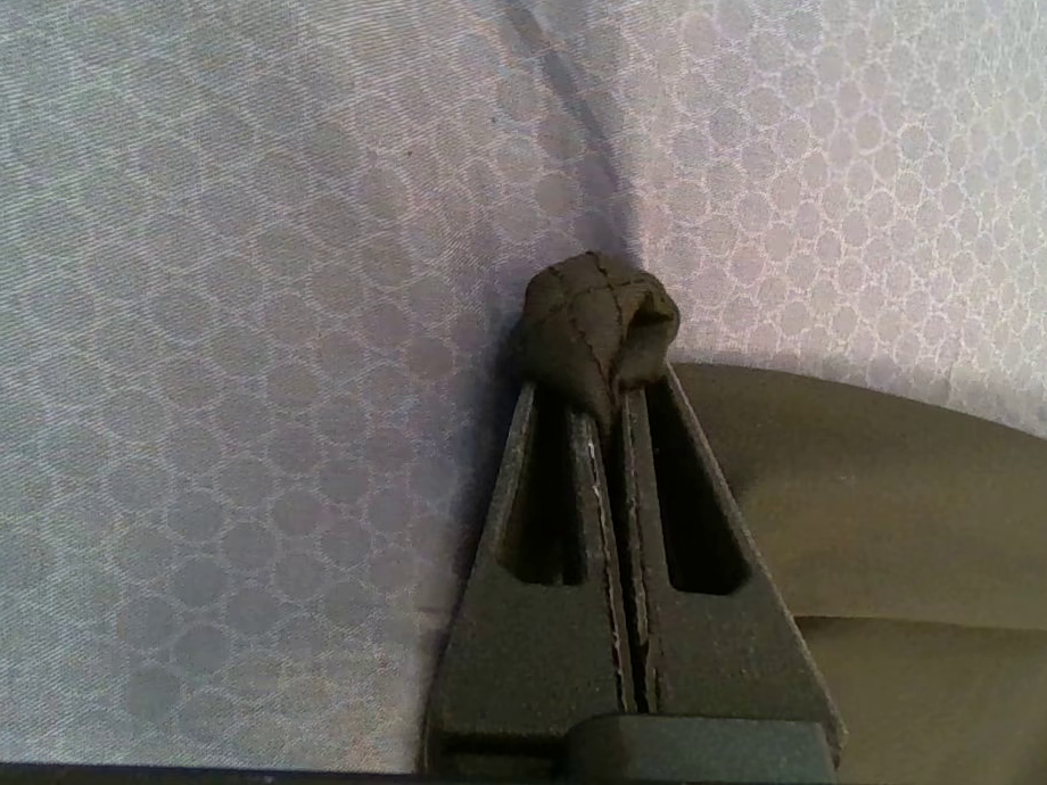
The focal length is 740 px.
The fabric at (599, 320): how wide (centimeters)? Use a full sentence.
Measured across, the fabric at (599, 320) comes to 2.4 cm.
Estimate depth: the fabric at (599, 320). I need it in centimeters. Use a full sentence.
The z-distance from the camera to the fabric at (599, 320) is 10.6 cm.
